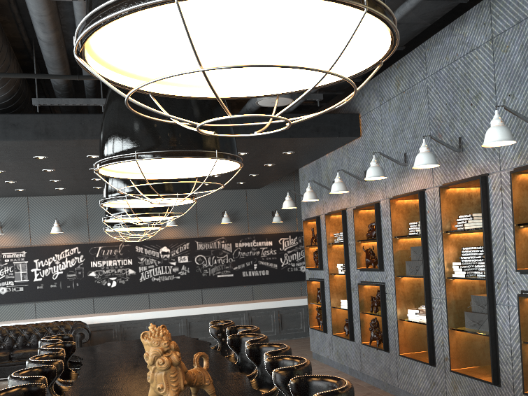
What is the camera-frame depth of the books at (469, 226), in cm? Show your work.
Edge pixels: (456, 226), (482, 224)
Real size across the line of sight ≈ 25.1 cm
Size in pixels = √((482 − 456)² + (226 − 224)²) = 26 px
Focal length ≈ 620 px
Depth = focal length × real size / size in pixels = 620 × 25.1 / 26 = 598.5 cm
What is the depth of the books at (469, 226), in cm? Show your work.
Edge pixels: (456, 226), (482, 225)
Real size across the line of sight ≈ 24.4 cm
Size in pixels = √((482 − 456)² + (226 − 225)²) = 26 px
Depth = focal length × real size / size in pixels = 620 × 24.4 / 26 = 581.8 cm
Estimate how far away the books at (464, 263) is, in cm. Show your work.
Edge pixels: (452, 263), (477, 261)
Real size across the line of sight ≈ 24.3 cm
Size in pixels = √((477 − 452)² + (263 − 261)²) = 25 px
Depth = focal length × real size / size in pixels = 620 × 24.3 / 25 = 602.6 cm
